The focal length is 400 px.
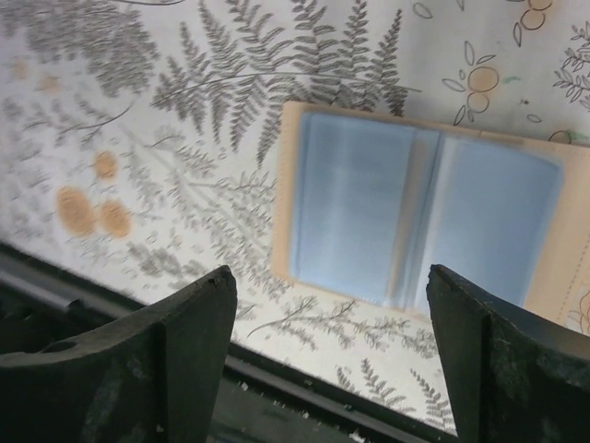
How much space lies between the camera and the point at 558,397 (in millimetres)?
59

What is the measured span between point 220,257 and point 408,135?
0.485ft

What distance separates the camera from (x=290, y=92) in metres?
0.214

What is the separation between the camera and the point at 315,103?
20.6 centimetres

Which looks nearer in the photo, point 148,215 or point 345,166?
point 345,166

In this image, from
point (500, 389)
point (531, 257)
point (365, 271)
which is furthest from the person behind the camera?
point (365, 271)

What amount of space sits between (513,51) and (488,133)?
0.117 feet

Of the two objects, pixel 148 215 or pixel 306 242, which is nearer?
pixel 306 242

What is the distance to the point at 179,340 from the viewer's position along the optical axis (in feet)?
0.320

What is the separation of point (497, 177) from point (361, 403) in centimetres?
16.8

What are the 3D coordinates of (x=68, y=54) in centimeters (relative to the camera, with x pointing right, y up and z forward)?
(-14.7, 10.9, 27.5)

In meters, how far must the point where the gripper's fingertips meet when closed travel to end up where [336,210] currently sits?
0.066

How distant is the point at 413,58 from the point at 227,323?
0.467ft

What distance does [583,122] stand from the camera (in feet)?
0.520

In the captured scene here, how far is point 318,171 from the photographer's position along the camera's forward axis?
0.205 metres

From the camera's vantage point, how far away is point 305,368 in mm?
264

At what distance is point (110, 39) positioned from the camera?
0.256 metres

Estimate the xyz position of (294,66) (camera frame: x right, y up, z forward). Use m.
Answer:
(0.000, 0.080, 0.209)

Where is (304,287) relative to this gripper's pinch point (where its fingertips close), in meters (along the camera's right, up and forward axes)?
(-0.007, -0.021, 0.097)

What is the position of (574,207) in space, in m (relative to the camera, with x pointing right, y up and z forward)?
(0.126, 0.007, 0.167)

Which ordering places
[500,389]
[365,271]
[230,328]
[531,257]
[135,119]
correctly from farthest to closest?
[135,119] > [365,271] > [531,257] > [230,328] > [500,389]

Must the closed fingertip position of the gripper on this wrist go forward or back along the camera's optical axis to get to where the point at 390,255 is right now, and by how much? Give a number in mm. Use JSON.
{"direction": "forward", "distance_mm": 55}

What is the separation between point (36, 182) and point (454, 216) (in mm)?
312

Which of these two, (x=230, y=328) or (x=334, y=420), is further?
(x=334, y=420)

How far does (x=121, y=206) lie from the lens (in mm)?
295

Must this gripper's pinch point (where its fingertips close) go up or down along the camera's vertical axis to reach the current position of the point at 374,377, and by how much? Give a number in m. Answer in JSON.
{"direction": "down", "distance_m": 0.076}

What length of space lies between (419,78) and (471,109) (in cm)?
2.8
